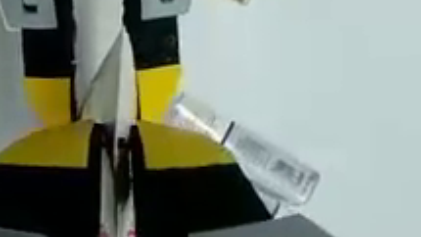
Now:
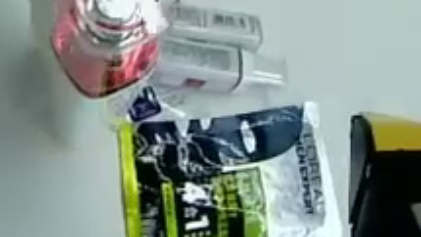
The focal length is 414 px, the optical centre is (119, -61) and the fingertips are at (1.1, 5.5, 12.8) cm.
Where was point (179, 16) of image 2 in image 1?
[244, 147]
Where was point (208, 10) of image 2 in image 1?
[276, 151]
